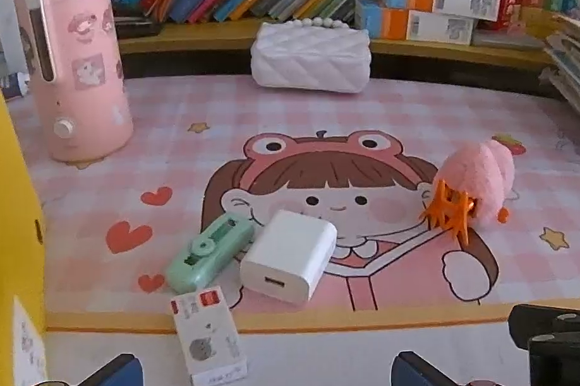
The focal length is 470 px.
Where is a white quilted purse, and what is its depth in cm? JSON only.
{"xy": [292, 54], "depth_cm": 45.2}
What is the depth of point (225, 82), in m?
0.516
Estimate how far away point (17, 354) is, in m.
0.196
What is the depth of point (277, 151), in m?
0.403
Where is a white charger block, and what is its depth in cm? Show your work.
Position in the image: (285, 262)
Edges: (268, 296), (306, 216)
Span in pixels = √((306 - 268)² + (296 - 216)²) = 89 px
Real span ≈ 5.5 cm
Depth = focal length × real span / span in pixels = 470 × 5.5 / 89 = 29.0 cm
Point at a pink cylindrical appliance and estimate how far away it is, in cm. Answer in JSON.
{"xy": [64, 12], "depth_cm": 30.8}
